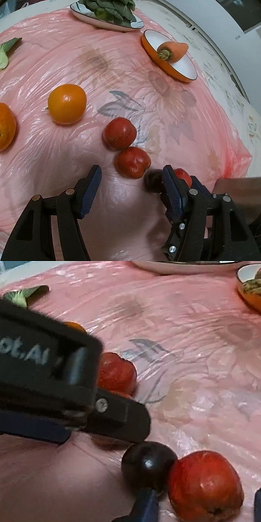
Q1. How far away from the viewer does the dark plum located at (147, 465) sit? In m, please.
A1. Approximately 0.125 m.

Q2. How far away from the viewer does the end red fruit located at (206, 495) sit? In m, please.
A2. Approximately 0.102 m.

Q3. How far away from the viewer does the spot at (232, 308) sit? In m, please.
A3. Approximately 0.255 m.

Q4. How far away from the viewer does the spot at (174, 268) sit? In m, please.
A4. Approximately 0.320 m.

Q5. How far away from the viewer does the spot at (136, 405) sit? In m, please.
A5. Approximately 0.127 m.

